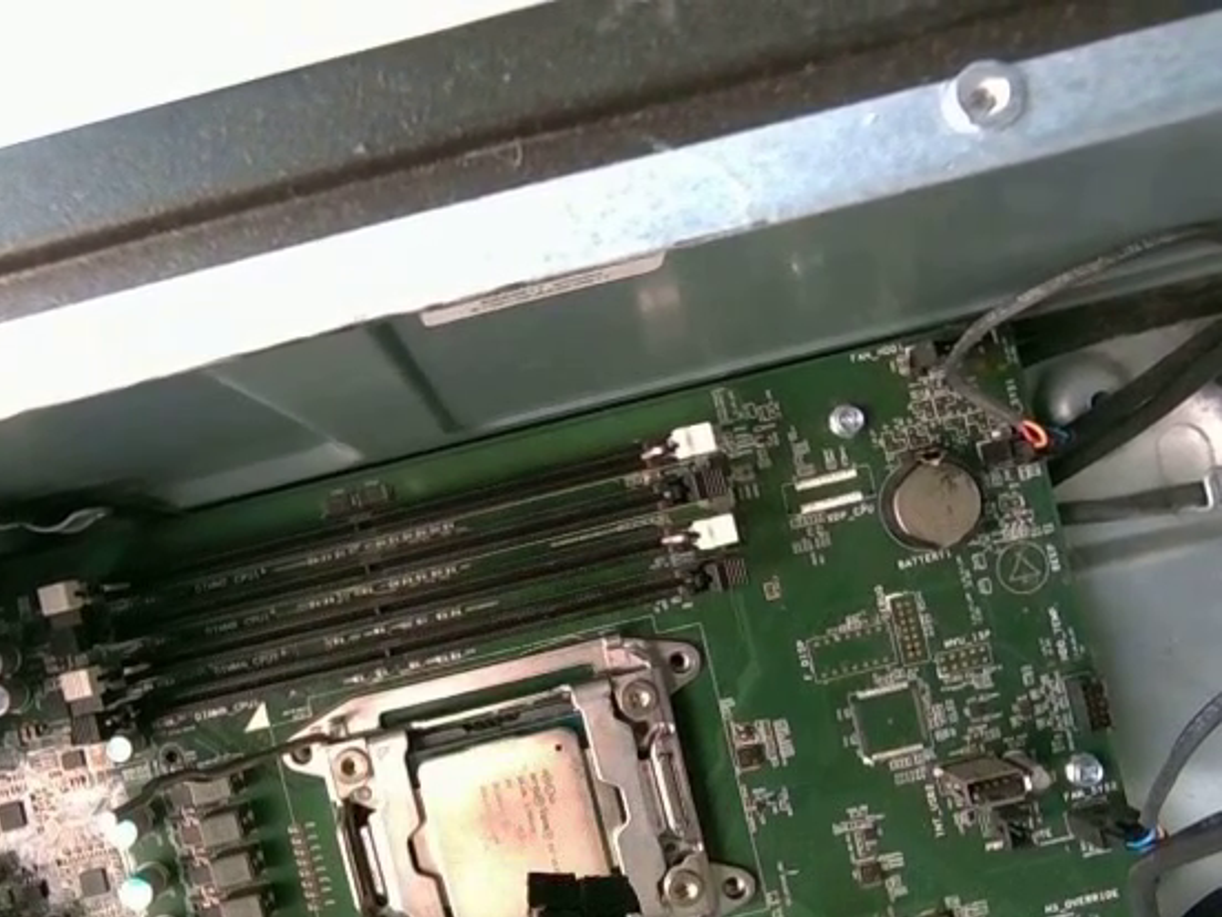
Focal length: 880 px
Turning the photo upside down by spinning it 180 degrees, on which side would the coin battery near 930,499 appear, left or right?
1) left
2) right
1) left
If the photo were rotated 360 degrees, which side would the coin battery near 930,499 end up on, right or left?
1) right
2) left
1) right
